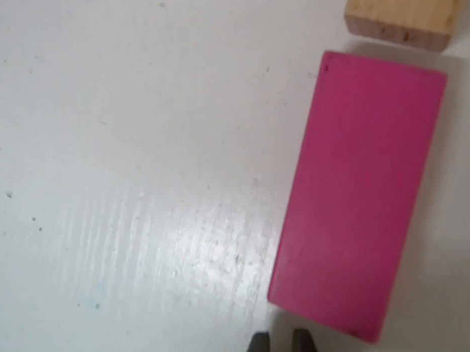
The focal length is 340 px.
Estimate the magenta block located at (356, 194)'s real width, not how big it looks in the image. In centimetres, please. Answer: 2.9
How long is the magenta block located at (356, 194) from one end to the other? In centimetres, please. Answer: 6.2
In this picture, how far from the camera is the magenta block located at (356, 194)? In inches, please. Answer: 3.2
